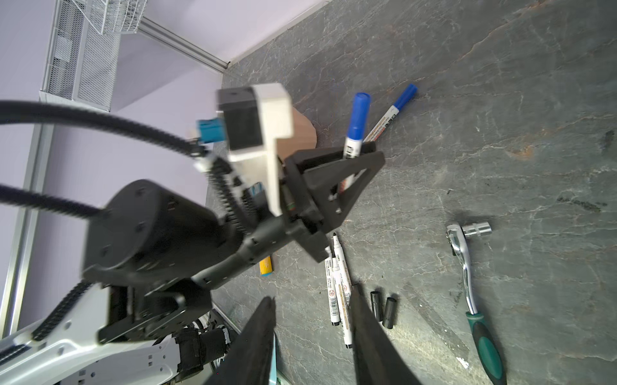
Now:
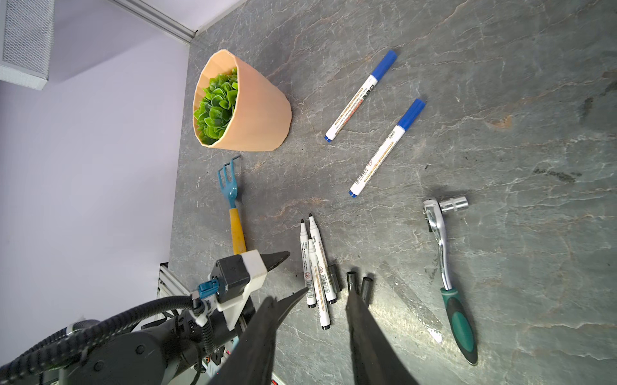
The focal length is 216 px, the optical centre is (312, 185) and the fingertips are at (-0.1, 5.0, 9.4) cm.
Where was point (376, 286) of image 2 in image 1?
[400, 307]
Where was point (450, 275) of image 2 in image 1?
[475, 299]
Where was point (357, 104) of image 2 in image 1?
[380, 132]
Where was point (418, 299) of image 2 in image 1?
[443, 322]
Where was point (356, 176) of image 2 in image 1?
[379, 199]
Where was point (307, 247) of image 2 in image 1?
[331, 265]
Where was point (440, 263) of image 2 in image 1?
[465, 287]
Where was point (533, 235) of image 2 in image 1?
[560, 263]
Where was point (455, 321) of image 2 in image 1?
[482, 347]
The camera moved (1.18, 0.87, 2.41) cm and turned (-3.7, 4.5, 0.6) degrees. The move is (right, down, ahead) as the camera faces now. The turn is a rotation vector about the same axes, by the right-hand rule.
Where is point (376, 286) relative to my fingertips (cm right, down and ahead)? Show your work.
Same point in image 1: (400, 307)
Lens distortion: small
Without the rotation = (400, 307) rotated by (3.7, -4.5, -0.6) degrees = (379, 285)
Shift in x = 379 - 376 = 3 px, too small to triangulate
Estimated depth ≈ 28.0 cm
Right of the camera ≈ 8.4 cm
Down from the camera ≈ 12.3 cm
From the fingertips = (right, down, depth) - fingertips = (8.4, 12.3, 28.0) - (-0.1, 5.0, 9.4) = (8.5, 7.3, 18.6) cm
If I closed now, would that point be between the fingertips? no
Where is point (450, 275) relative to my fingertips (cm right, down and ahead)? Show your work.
Same point in image 1: (475, 299)
Lens distortion: small
Without the rotation = (475, 299) rotated by (3.7, -4.5, -0.6) degrees = (447, 275)
Shift in x = 447 - 450 = -3 px, too small to triangulate
Estimated depth ≈ 22.0 cm
Right of the camera ≈ 14.0 cm
Down from the camera ≈ 8.6 cm
From the fingertips = (right, down, depth) - fingertips = (14.0, 8.6, 22.0) - (-0.1, 5.0, 9.4) = (14.1, 3.6, 12.6) cm
If I closed now, would that point be between the fingertips? no
